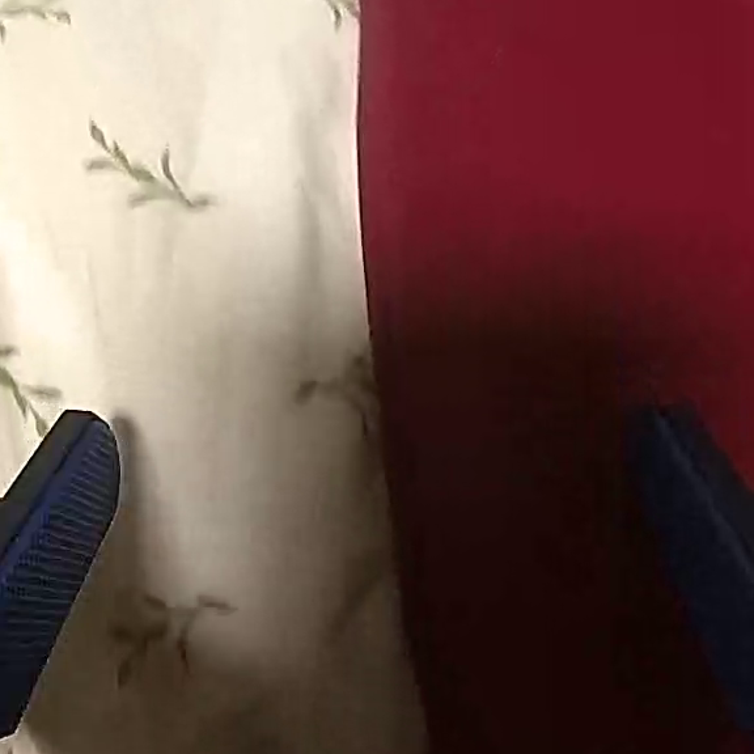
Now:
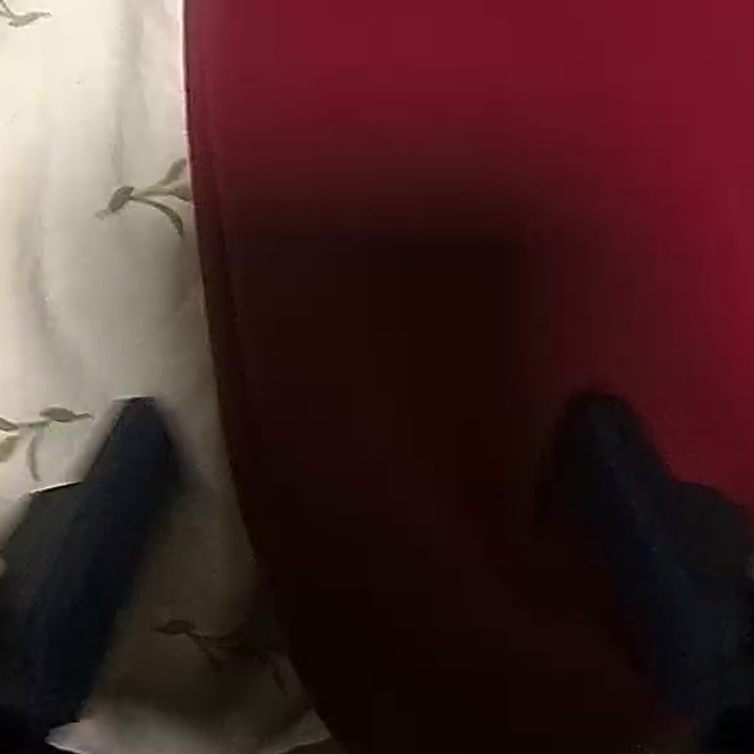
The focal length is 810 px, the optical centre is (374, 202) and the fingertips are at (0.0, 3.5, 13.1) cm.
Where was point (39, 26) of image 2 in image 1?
[214, 215]
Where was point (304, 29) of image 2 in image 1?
[479, 220]
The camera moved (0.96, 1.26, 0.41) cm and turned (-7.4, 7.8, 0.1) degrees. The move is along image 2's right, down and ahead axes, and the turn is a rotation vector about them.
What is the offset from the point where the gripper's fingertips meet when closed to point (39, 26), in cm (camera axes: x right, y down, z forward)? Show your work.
In image 1: (214, 215)
Lens distortion: too large to triangulate
Depth ≈ 11.2 cm
Right of the camera ≈ -5.0 cm
Down from the camera ≈ -2.6 cm
Offset = (right, down, depth) − fingertips = (-5.0, -2.6, 11.2) − (0.0, 3.5, 13.1) = (-5.0, -6.1, -1.9) cm
Would closing now pinch that exact spot? no
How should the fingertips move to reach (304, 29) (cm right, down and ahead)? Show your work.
In image 1: (479, 220)
Lens distortion: small
Without the rotation = (479, 220) rotated by (7.4, -7.8, -0.1) degrees = (368, 115)
Disparity in y = 115 − 29 = 86 px
Pixels from centre = 115 − 202 = -87 px
Depth = (focal length × move down − pixels from centre × move ahead) / disparity = (810 × 1.26 − (-87) × 0.41) / 86 = (1020.6 − (-35.67)) / 86 = 1056.27 / 86 = 12.3 cm
Right of the camera = (x − centre x) × depth / focal length = (304 − 374) × 12.3 / 810 = -1.1 cm
Down from the camera = (y − centre y) × depth / focal length = (29 − 202) × 12.3 / 810 = -2.6 cm
Offset = (right, down, depth) − fingertips = (-1.1, -2.6, 12.3) − (0.0, 3.5, 13.1) = (-1.1, -6.1, -0.8) cm
Would closing now pinch that exact spot? no
